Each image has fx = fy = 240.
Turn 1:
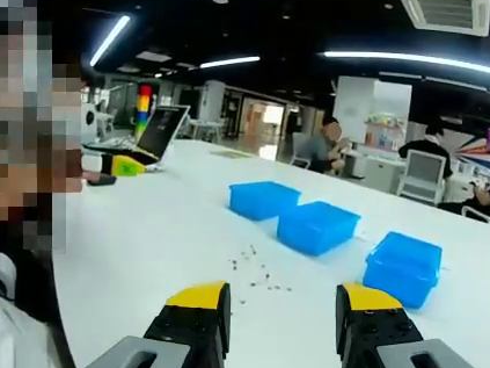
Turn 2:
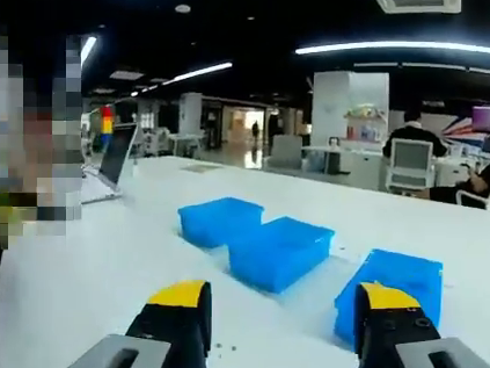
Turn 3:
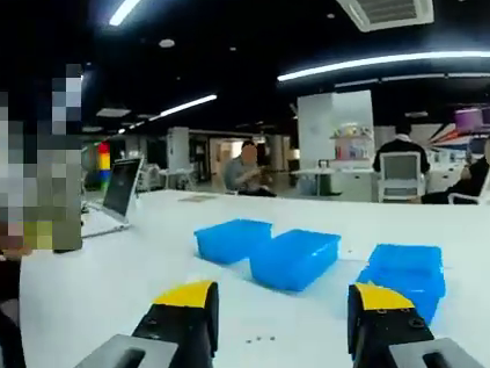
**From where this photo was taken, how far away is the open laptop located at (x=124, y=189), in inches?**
34.1 inches

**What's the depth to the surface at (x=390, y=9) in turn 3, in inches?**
64.9 inches

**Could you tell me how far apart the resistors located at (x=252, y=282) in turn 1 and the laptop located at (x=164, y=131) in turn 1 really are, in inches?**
30.0 inches

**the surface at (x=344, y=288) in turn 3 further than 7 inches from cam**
Yes

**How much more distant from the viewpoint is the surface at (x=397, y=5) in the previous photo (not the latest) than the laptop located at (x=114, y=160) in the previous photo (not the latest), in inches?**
31.3 inches

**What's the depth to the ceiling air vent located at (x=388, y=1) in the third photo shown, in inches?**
60.3 inches

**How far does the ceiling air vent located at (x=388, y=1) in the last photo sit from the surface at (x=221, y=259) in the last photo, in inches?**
98.7 inches

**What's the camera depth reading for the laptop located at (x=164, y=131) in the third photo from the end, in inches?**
36.2 inches

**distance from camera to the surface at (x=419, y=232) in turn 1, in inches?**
20.4 inches

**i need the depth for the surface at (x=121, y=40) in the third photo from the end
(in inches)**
153.2 inches

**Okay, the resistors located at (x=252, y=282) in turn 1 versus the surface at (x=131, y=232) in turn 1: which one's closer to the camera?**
The resistors located at (x=252, y=282) in turn 1

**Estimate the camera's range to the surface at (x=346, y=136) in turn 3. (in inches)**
148.5 inches

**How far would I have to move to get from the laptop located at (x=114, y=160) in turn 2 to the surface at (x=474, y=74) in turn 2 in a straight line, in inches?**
225.5 inches

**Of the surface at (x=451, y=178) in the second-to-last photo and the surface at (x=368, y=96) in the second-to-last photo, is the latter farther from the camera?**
Yes

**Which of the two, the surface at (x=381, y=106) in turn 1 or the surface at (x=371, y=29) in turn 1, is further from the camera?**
The surface at (x=381, y=106) in turn 1

